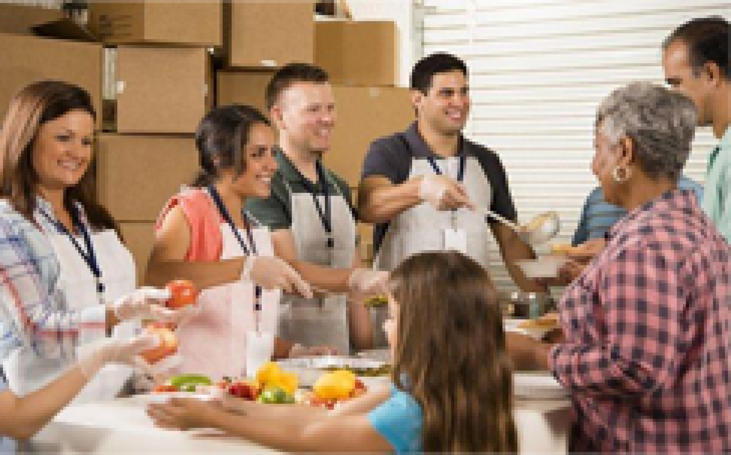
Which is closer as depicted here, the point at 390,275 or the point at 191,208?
the point at 390,275

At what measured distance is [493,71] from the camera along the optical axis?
477 centimetres

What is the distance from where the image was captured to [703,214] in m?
2.17

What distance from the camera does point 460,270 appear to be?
1971 mm

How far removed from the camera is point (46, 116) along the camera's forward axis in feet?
8.34

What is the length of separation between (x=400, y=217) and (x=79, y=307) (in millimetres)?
1522

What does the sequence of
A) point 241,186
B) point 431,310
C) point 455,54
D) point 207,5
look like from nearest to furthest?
point 431,310
point 241,186
point 207,5
point 455,54

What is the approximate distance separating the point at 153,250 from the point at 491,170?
4.83ft

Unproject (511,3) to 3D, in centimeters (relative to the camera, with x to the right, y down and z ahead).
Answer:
(63, -96, 473)

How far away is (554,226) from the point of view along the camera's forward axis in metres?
3.50

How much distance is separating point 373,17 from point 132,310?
2831 mm

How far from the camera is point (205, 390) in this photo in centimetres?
235

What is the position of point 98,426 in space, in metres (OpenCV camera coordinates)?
(-0.52, 0.39, 2.14)

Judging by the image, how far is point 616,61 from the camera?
4.55m

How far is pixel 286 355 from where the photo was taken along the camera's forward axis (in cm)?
308

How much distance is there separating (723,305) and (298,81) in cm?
183

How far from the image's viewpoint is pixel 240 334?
2871 millimetres

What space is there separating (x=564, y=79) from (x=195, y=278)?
2334mm

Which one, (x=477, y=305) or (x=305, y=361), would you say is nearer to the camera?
(x=477, y=305)

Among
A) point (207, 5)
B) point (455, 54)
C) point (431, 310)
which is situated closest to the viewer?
point (431, 310)

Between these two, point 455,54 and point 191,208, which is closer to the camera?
point 191,208

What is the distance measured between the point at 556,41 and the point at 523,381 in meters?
2.45

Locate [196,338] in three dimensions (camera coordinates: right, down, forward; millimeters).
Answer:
(-440, 288, 2854)
